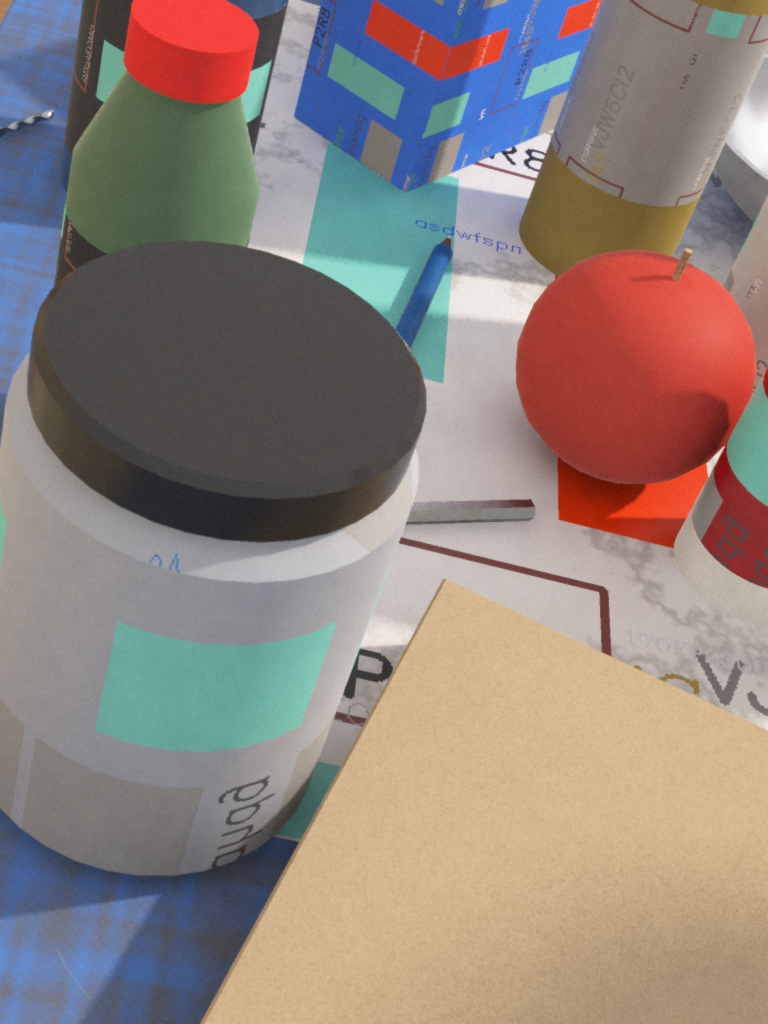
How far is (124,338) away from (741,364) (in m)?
0.233

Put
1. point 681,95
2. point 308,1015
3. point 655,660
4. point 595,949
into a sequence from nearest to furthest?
point 308,1015
point 595,949
point 655,660
point 681,95

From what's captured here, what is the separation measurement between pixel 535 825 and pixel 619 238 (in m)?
0.277

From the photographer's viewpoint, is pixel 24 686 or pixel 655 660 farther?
pixel 655 660

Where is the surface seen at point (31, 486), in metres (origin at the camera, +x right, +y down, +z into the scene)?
(-0.065, -0.005, 0.284)

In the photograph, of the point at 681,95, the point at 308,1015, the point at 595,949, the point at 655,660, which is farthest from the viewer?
the point at 681,95

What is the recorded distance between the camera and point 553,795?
1.181ft

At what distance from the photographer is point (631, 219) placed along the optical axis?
0.557m

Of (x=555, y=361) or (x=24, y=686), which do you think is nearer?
(x=24, y=686)

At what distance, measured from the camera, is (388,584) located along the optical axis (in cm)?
43.6

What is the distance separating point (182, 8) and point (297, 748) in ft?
0.572

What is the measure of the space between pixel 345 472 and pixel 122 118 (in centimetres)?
13.4

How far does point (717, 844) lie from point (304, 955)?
4.23 inches

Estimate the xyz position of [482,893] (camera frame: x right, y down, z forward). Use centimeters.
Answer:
(2.2, 8.3, 33.5)

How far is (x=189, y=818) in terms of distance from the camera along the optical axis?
0.329m

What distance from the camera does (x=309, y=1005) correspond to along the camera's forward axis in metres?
0.305

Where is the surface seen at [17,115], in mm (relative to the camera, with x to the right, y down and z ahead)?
(-135, -146, 567)

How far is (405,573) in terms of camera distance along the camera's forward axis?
0.442m

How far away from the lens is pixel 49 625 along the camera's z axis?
298 millimetres

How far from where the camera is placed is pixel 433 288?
21.27 inches

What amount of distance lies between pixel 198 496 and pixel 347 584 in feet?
0.132

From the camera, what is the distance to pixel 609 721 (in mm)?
382

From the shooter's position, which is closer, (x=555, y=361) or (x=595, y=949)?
(x=595, y=949)
